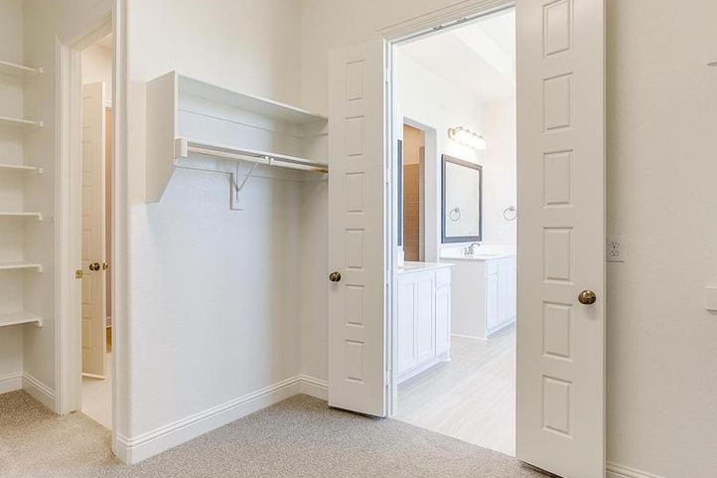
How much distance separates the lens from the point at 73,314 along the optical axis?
9.26 ft

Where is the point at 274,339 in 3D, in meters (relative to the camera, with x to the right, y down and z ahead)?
(-0.57, 0.68, 3.09)

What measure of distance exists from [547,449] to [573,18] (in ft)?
6.41

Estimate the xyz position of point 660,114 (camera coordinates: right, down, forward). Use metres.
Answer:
(1.27, -0.53, 1.99)

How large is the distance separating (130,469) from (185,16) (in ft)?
7.78

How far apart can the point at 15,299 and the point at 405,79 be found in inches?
148

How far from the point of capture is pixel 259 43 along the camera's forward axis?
9.68ft

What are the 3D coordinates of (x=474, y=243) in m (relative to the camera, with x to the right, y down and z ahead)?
(1.44, 0.06, 5.84)

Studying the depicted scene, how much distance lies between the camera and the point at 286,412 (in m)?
2.90

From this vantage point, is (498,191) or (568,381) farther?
(498,191)

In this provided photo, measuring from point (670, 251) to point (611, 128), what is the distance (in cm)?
59

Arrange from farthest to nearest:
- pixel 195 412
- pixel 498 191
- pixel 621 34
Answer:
pixel 498 191, pixel 195 412, pixel 621 34

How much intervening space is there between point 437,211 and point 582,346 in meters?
3.06

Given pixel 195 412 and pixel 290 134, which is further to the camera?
pixel 290 134

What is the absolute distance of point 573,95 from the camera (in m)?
2.06

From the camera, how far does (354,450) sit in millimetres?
2425

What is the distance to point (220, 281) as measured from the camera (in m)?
2.72

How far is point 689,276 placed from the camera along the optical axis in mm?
1948

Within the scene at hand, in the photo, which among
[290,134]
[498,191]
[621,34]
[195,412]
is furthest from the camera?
[498,191]

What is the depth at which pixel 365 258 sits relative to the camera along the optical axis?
9.24 ft

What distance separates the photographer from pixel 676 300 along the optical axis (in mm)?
1975

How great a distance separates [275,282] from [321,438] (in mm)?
1036
